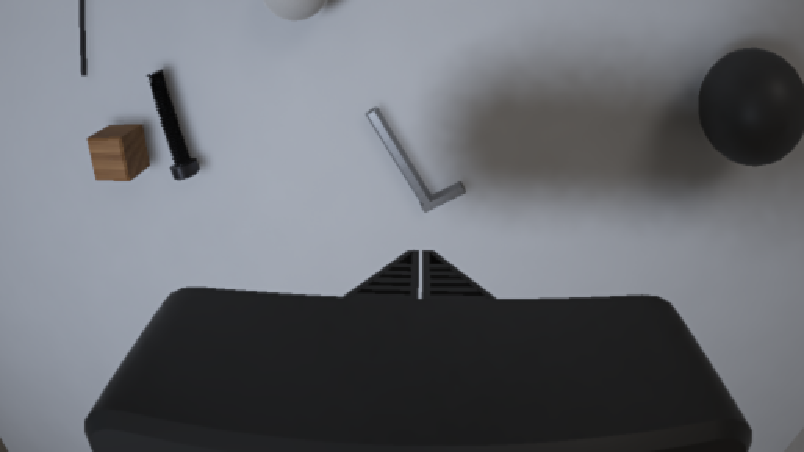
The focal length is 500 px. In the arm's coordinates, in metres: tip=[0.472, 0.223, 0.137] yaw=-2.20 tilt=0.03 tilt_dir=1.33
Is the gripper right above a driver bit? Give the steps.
Driver bit: at (83, 0)
Going straight down, the gripper lands at: (427, 161)
Gap right in the picture ≈ -0.188 m
Gap up in the picture ≈ 0.090 m
Picture right, in the arm's axes = (cos(yaw), sin(yaw)) = (cos(-2.20), sin(-2.20)) = (-0.589, -0.808)
Picture up, in the arm's axes = (-sin(yaw), cos(yaw)) = (0.808, -0.589)
Move = gap right × picture right + gap up × picture up = -0.188 × (-0.589, -0.808) + 0.090 × (0.808, -0.589) = (0.183, 0.099) m
Target = tip + move = (0.472, 0.223) + (0.183, 0.099) = (0.655, 0.322) m
Distance to move = √(0.183² + 0.099²) = 0.208 m
Lined up (within 0.02 m)? 0.208 ≥ 0.02, so no
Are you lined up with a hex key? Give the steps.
Hex key: at (409, 166)
Going straight down, the gripper lands at: (427, 161)
Gap right in the picture ≈ -0.009 m
Gap up in the picture ≈ 0.000 m
Picture right, in the arm's axes = (cos(yaw), sin(yaw)) = (cos(-2.20), sin(-2.20)) = (-0.589, -0.808)
Picture up, in the arm's axes = (-sin(yaw), cos(yaw)) = (0.808, -0.589)
Move = gap right × picture right + gap up × picture up = -0.009 × (-0.589, -0.808) + 0.000 × (0.808, -0.589) = (0.005, 0.007) m
Target = tip + move = (0.472, 0.223) + (0.005, 0.007) = (0.477, 0.230) m
Distance to move = √(0.005² + 0.007²) = 0.009 m
Lined up (within 0.02 m)? 0.009 < 0.02, so yes
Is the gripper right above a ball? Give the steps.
Ball: at (753, 107)
Going straight down, the gripper lands at: (427, 161)
Gap right in the picture ≈ 0.138 m
Gap up in the picture ≈ 0.050 m
Picture right, in the arm's axes = (cos(yaw), sin(yaw)) = (cos(-2.20), sin(-2.20)) = (-0.589, -0.808)
Picture up, in the arm's axes = (-sin(yaw), cos(yaw)) = (0.808, -0.589)
Move = gap right × picture right + gap up × picture up = 0.138 × (-0.589, -0.808) + 0.050 × (0.808, -0.589) = (-0.041, -0.141) m
Target = tip + move = (0.472, 0.223) + (-0.041, -0.141) = (0.431, 0.082) m
Distance to move = √((-0.041)² + (-0.141)²) = 0.147 m
Lined up (within 0.02 m)? 0.147 ≥ 0.02, so no
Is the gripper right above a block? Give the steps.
Block: at (118, 152)
Going straight down, the gripper lands at: (427, 161)
Gap right in the picture ≈ -0.159 m
Gap up in the picture ≈ 0.011 m
Picture right, in the arm's axes = (cos(yaw), sin(yaw)) = (cos(-2.20), sin(-2.20)) = (-0.589, -0.808)
Picture up, in the arm's axes = (-sin(yaw), cos(yaw)) = (0.808, -0.589)
Move = gap right × picture right + gap up × picture up = -0.159 × (-0.589, -0.808) + 0.011 × (0.808, -0.589) = (0.103, 0.122) m
Target = tip + move = (0.472, 0.223) + (0.103, 0.122) = (0.575, 0.345) m
Distance to move = √(0.103² + 0.122²) = 0.160 m
Lined up (within 0.02 m)? 0.160 ≥ 0.02, so no
